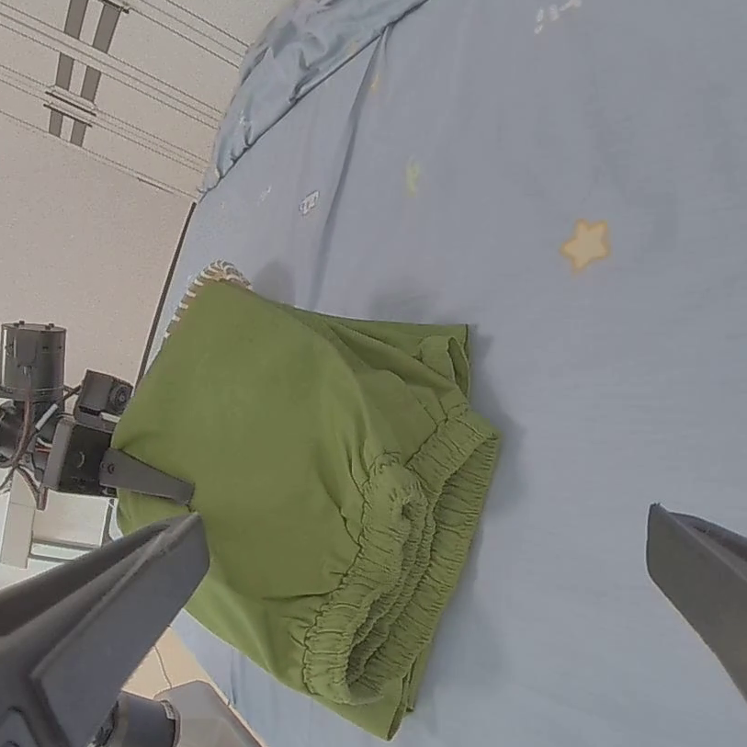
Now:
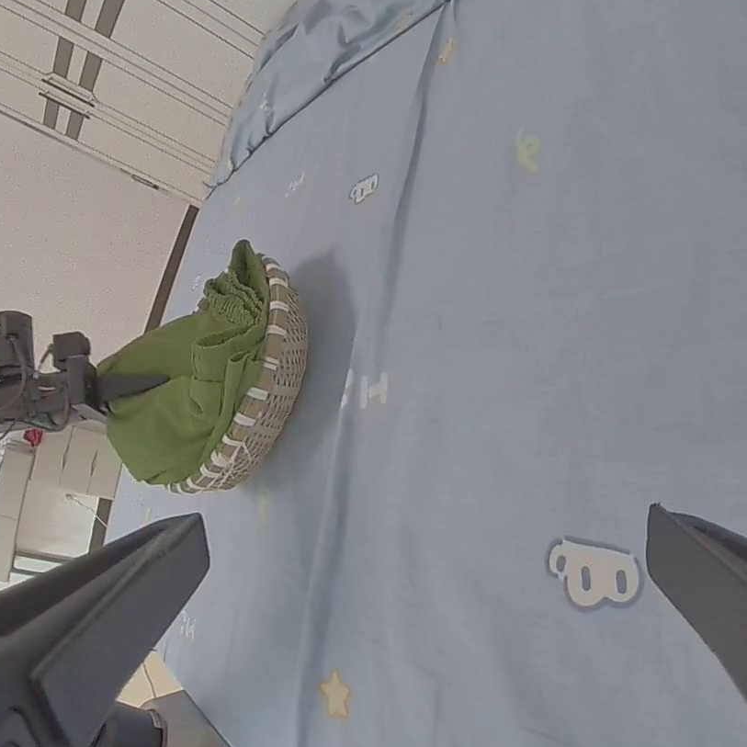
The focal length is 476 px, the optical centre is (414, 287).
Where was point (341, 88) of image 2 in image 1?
[303, 108]
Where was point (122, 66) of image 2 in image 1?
[120, 79]
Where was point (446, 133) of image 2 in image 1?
[365, 157]
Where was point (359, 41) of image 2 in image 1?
[317, 65]
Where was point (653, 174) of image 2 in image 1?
[483, 197]
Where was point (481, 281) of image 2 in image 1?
[371, 281]
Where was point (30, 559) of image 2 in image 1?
[47, 546]
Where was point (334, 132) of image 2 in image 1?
[294, 149]
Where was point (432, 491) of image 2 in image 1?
hidden
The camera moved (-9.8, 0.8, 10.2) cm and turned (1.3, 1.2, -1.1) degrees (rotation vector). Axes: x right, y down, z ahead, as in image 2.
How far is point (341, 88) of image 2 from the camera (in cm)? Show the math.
Same point in image 1: (303, 108)
Lens distortion: too large to triangulate
Estimated depth ≈ 74.5 cm
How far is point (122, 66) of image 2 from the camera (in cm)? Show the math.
Same point in image 1: (120, 79)
Lens distortion: too large to triangulate
Estimated depth ≈ 147.2 cm
